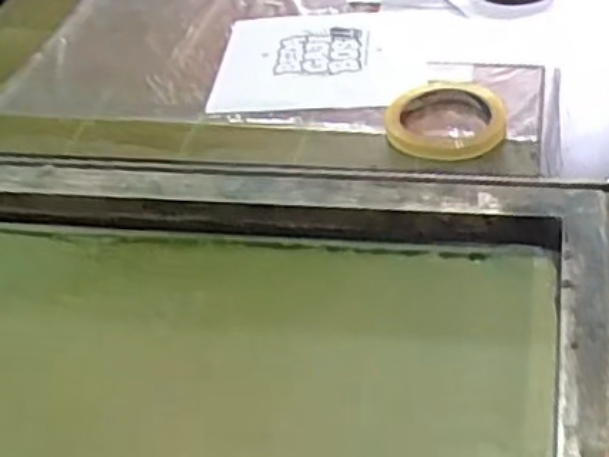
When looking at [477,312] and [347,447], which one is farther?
[477,312]

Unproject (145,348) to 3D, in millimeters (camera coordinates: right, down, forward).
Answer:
(-102, 78, 580)

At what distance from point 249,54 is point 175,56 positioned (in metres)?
0.074

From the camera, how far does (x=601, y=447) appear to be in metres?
0.438

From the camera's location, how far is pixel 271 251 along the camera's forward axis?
621mm

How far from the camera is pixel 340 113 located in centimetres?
73.7

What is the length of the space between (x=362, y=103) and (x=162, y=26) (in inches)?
10.14

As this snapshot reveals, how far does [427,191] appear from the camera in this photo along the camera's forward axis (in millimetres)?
604

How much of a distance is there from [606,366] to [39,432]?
341 millimetres

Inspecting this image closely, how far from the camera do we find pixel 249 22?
34.19 inches

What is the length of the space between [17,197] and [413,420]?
352 mm

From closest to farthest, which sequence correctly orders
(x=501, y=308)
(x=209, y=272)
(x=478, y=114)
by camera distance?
(x=501, y=308), (x=209, y=272), (x=478, y=114)

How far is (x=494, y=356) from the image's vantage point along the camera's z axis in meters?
0.525

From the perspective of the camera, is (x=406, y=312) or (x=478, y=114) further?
(x=478, y=114)

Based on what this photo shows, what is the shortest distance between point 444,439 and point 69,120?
45.9cm

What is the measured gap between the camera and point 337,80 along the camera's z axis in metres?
0.780

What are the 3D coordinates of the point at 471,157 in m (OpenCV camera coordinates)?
(0.135, -0.058, 0.674)

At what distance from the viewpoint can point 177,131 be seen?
75.2 centimetres

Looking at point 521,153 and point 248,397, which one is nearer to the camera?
point 248,397

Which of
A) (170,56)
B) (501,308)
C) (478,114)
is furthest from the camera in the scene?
(170,56)

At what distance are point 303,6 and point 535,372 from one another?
528 mm

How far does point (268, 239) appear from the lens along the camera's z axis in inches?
24.69

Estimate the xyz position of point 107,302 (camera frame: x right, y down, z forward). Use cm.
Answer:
(-13.3, 5.1, 61.4)
